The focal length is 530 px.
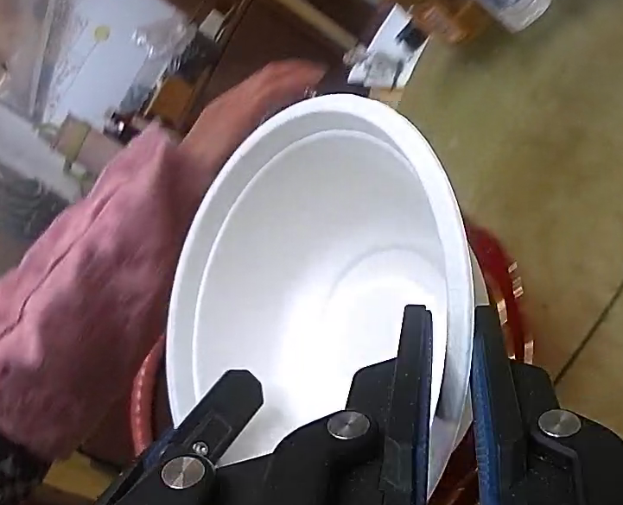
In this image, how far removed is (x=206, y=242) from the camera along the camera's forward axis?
0.22m

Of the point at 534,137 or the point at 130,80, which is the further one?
the point at 130,80

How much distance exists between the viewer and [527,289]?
0.30m

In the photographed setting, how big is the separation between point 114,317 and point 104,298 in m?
0.01

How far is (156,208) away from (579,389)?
25.8cm

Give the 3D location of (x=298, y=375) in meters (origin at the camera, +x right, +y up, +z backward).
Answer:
(-0.006, -0.049, -0.211)

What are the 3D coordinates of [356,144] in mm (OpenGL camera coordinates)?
(15, 37, -183)

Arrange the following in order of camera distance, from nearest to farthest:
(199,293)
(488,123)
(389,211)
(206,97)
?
(389,211) → (199,293) → (488,123) → (206,97)

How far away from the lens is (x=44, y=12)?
4.067ft

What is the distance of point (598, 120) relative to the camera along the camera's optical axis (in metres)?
0.30

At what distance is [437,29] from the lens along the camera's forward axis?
41.2 centimetres

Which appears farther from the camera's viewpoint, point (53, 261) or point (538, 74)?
point (538, 74)

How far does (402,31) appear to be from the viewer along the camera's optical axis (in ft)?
1.84

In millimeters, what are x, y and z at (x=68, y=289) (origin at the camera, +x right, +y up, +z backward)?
(-144, -24, -291)

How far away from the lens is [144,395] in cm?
105.8

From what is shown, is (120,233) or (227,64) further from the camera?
(227,64)

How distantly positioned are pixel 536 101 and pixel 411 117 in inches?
6.22

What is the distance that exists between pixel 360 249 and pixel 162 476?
148mm

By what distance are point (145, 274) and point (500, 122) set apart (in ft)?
0.92

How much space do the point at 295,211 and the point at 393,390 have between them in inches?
5.15

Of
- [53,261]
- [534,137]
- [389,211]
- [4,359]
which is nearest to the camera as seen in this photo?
[389,211]

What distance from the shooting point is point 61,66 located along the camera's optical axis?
124.6 cm

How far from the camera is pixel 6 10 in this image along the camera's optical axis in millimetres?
1177
